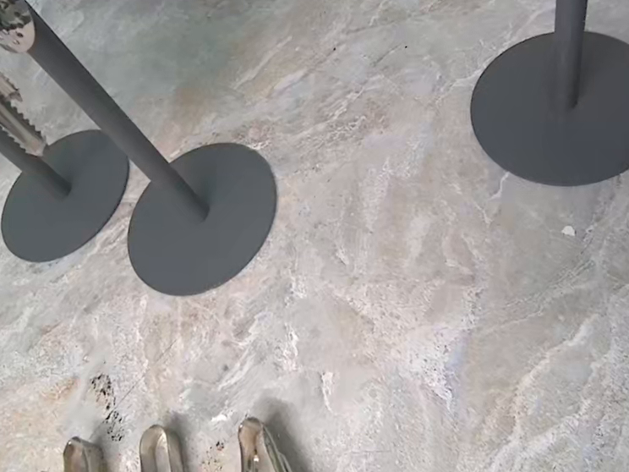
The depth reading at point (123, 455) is 42cm.
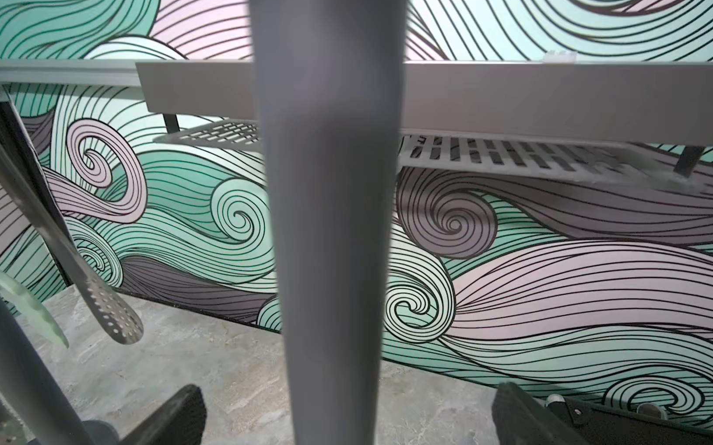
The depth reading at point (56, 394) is 17cm.
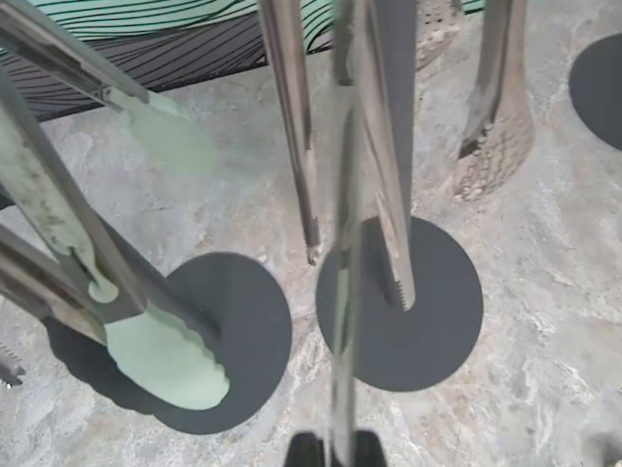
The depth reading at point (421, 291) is 46cm.
